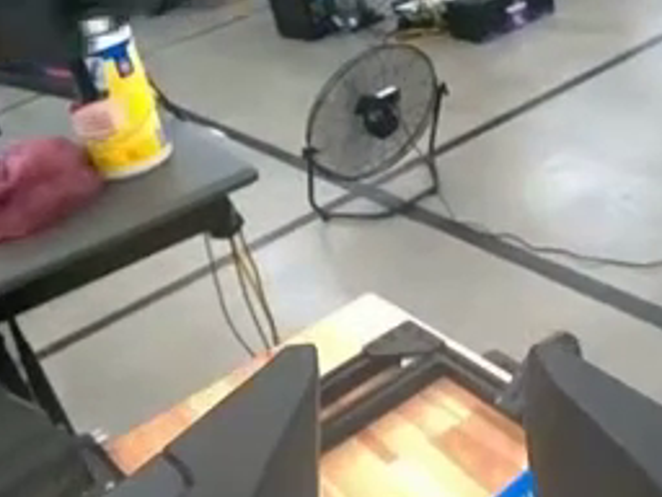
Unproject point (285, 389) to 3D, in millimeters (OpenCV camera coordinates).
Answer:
(-5, 15, 89)

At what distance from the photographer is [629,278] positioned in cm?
233.0

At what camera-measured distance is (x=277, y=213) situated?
3.329 meters

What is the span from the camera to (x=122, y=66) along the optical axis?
102.9cm

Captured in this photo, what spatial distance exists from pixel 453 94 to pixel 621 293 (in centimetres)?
188.6

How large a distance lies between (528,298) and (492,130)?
1.268 meters

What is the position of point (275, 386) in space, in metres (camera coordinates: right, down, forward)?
(-0.006, 0.015, 0.090)

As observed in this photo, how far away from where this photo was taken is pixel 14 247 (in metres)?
0.981

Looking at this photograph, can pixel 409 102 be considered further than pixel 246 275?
Yes

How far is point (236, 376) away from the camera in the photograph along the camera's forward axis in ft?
2.957

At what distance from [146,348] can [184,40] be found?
4.224m

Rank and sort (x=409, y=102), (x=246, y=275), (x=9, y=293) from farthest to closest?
(x=409, y=102), (x=246, y=275), (x=9, y=293)

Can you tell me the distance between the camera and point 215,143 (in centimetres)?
110.9

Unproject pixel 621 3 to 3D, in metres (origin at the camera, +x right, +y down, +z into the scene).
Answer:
(1.578, -1.326, 4.478)

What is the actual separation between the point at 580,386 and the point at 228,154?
997mm

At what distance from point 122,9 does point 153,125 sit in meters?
0.770

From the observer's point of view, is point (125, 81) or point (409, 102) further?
point (409, 102)

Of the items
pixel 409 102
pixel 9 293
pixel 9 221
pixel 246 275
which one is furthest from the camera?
pixel 409 102

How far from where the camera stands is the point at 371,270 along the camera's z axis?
9.030 ft

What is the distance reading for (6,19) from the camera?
0.265 meters

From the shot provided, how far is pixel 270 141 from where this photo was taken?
404.9cm

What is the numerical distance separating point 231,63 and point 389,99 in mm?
2675
